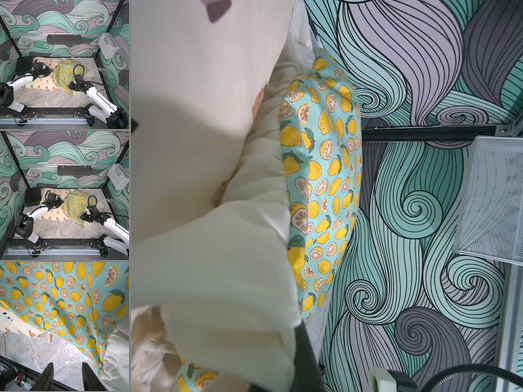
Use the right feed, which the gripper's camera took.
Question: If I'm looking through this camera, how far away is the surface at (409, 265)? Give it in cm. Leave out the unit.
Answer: 68.6

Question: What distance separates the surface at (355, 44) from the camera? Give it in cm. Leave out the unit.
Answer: 47.2

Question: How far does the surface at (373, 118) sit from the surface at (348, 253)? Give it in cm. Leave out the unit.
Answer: 40.6

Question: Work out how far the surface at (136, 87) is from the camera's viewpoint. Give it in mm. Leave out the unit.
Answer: 69

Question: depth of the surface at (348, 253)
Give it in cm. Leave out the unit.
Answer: 74.8

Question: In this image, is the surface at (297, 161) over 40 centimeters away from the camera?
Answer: No

